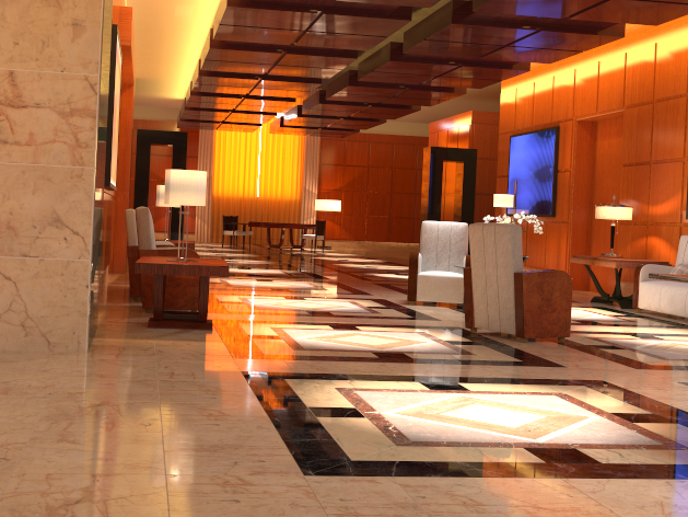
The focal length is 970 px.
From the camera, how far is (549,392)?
5697 mm

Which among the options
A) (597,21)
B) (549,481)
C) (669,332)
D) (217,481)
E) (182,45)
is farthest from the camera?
(182,45)

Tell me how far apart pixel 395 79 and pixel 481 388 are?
1094 centimetres

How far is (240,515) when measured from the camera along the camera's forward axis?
305 cm

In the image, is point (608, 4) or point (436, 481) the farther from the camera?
point (608, 4)

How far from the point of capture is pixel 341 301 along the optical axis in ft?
36.3

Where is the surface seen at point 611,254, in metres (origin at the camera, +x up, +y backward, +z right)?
(0.06, -12.54, 3.38)

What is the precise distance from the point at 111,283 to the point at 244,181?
61.2 ft

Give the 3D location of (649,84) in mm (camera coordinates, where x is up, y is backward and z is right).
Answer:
(2299, -13036, 4026)

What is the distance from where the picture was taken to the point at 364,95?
18286mm

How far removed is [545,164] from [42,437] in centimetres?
1323

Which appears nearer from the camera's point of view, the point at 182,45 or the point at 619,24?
the point at 619,24

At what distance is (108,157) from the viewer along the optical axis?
853cm

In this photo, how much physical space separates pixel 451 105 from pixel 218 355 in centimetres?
2119

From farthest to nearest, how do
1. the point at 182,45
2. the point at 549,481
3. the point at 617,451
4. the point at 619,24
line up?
the point at 182,45
the point at 619,24
the point at 617,451
the point at 549,481

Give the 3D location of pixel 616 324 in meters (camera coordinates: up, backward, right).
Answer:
(-0.67, -10.07, 2.75)

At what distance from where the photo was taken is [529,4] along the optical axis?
10.3 m

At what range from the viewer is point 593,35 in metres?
11.8

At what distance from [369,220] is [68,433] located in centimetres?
2762

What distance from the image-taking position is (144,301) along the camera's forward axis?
342 inches

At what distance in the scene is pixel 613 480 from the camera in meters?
3.79

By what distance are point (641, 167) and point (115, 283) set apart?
23.2 feet

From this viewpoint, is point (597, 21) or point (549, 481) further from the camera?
point (597, 21)
